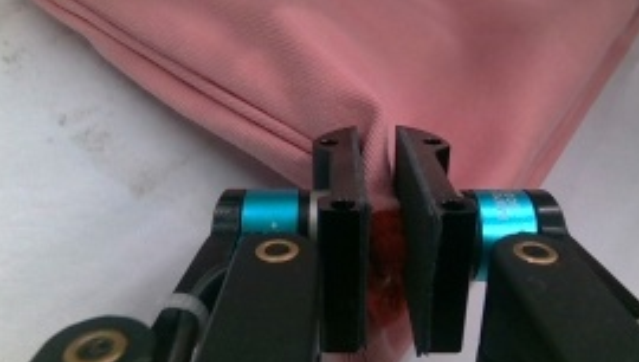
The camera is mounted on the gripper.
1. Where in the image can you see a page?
No page visible.
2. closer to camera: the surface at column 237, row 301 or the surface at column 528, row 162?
The surface at column 237, row 301.
